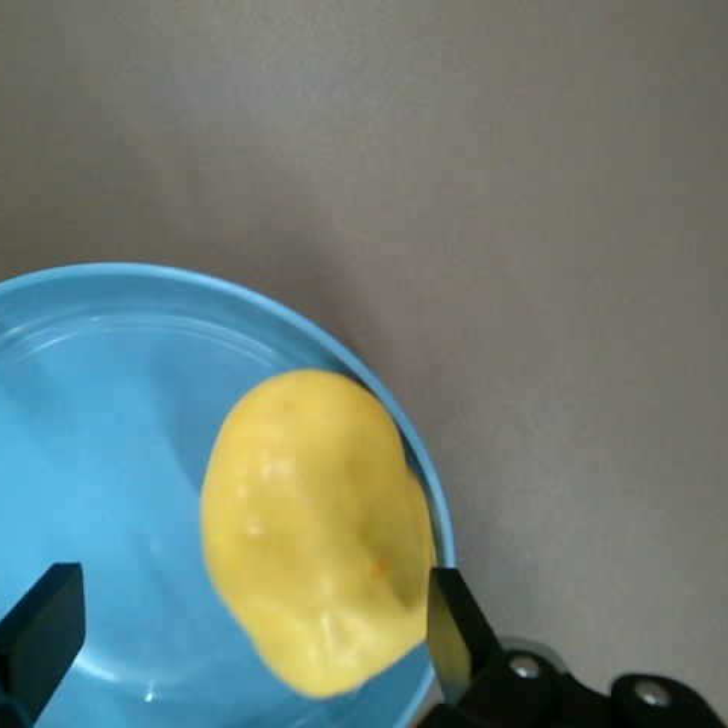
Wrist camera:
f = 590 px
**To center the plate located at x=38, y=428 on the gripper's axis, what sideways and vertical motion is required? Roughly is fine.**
left by 8 cm / up by 4 cm

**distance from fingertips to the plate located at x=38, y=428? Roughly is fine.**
about 9 cm

